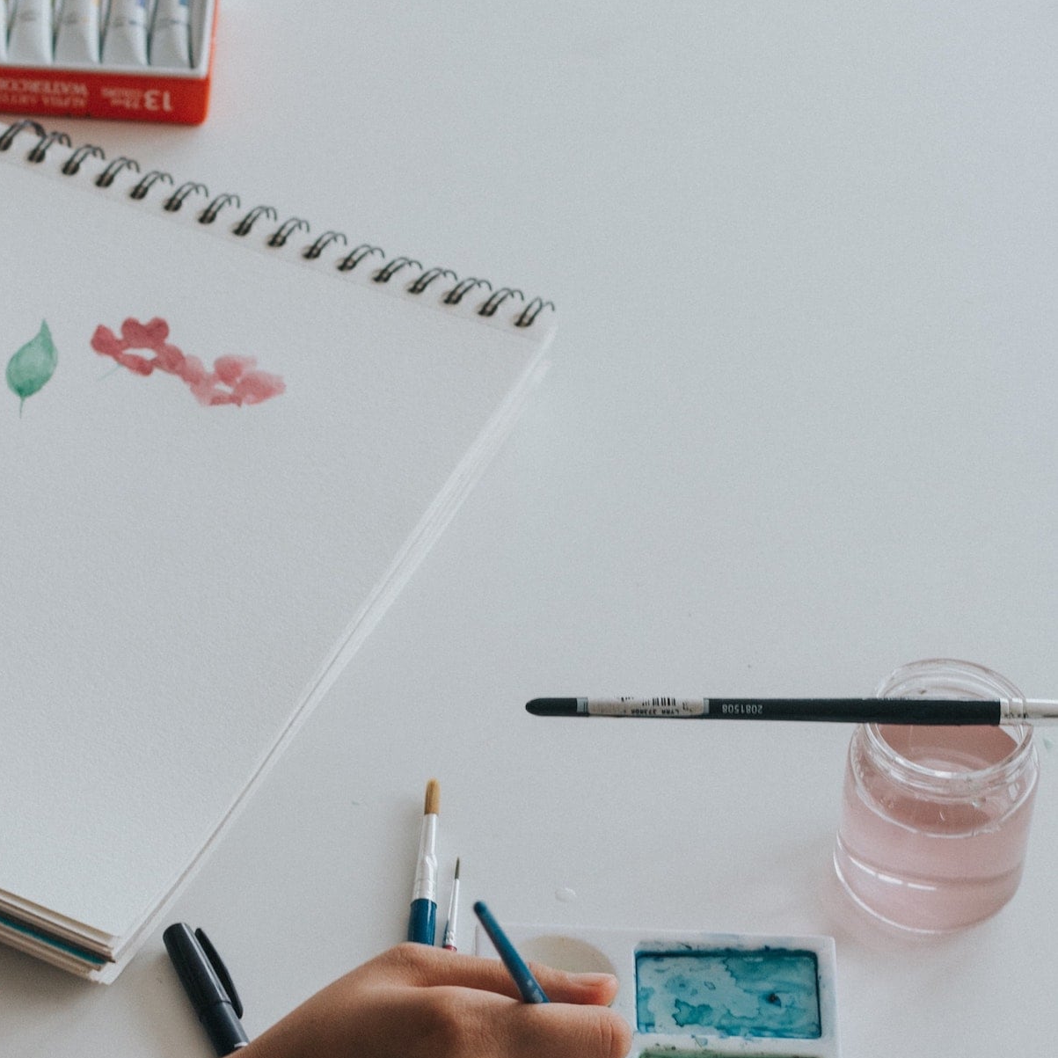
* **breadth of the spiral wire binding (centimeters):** 1.3
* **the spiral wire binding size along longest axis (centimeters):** 22.3
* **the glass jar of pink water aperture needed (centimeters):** 6.2
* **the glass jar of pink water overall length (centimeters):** 8.9
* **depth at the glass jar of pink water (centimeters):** 84.0
